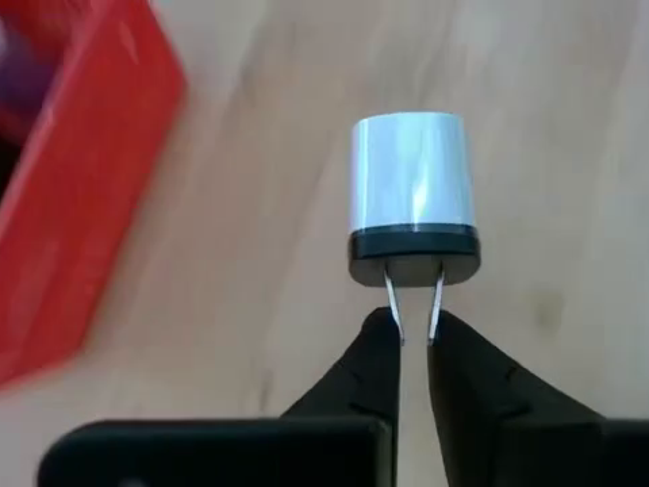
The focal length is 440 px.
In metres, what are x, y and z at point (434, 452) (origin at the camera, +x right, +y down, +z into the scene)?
(0.035, 0.066, 0.134)

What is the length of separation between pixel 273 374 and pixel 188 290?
45mm

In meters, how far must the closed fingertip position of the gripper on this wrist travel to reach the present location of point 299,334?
0.055

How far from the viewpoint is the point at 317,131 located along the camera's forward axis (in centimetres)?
16.7

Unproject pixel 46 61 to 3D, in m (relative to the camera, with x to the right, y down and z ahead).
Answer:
(-0.112, -0.074, 0.190)

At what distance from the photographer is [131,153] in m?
0.162

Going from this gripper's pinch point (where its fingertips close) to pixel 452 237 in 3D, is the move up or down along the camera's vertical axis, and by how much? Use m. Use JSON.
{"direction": "up", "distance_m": 0.022}

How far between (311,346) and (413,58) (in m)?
0.112

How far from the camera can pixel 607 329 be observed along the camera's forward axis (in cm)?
12.8

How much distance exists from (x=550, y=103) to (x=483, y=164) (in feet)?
0.107

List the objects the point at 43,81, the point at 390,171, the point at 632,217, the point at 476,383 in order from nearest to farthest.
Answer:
1. the point at 476,383
2. the point at 390,171
3. the point at 632,217
4. the point at 43,81

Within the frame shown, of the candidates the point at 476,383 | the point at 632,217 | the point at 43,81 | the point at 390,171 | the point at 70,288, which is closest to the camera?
the point at 476,383

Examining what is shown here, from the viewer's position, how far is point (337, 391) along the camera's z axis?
2.58 inches

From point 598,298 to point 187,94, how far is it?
171 millimetres

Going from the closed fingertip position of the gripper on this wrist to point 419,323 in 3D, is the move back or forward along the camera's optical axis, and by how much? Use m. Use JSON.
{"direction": "forward", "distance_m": 0.035}

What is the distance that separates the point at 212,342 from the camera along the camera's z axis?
0.160 m

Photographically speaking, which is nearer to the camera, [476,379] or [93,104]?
[476,379]

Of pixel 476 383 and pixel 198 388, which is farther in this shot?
pixel 198 388

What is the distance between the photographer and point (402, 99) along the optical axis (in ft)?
0.528

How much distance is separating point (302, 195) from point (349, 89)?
0.146 feet

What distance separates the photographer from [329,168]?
16.2 centimetres

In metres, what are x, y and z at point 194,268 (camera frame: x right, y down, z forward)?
(-0.048, 0.009, 0.167)

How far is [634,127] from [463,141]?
82 mm

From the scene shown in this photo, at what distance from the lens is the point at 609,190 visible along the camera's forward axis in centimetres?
13.6

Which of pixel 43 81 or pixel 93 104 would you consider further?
pixel 43 81

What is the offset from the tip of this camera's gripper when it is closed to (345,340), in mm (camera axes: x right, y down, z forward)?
(-14, 12, 41)

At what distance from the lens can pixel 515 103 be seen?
0.493 feet
